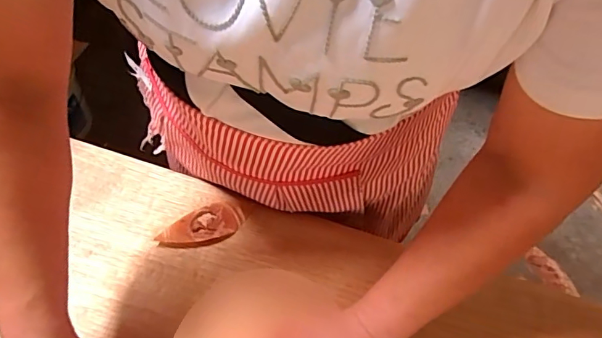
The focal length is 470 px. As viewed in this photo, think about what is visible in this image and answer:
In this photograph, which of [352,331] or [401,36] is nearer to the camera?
[401,36]

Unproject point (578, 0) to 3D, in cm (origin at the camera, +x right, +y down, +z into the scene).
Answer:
(13.1, -7.9, 22.2)

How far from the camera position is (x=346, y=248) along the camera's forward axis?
526mm

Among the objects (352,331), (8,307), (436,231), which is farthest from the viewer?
(352,331)

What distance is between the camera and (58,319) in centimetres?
35.6

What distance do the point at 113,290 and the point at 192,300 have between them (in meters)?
0.081

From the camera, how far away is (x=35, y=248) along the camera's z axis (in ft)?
1.102

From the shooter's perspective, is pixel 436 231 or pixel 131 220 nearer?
pixel 436 231

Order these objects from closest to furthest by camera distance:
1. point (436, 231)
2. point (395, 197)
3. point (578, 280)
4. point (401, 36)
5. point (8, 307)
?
point (401, 36), point (8, 307), point (436, 231), point (395, 197), point (578, 280)

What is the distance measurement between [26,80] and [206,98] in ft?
0.406

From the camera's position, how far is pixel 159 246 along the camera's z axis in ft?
1.658

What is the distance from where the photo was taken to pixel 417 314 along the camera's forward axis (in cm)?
40.1

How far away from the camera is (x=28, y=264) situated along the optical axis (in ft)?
1.091

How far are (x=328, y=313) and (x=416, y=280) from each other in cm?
9.9

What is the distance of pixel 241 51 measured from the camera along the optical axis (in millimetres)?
248

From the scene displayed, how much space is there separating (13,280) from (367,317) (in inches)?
11.27

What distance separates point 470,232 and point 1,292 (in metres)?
0.349

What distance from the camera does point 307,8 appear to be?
220 mm

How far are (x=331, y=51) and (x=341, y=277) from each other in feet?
1.042

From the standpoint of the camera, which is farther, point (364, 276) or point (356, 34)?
point (364, 276)

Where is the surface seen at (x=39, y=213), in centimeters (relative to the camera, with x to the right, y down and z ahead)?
(-19.0, 3.2, 34.2)

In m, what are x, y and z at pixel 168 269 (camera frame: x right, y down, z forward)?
(-0.138, 0.105, 0.492)

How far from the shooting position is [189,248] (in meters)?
0.507
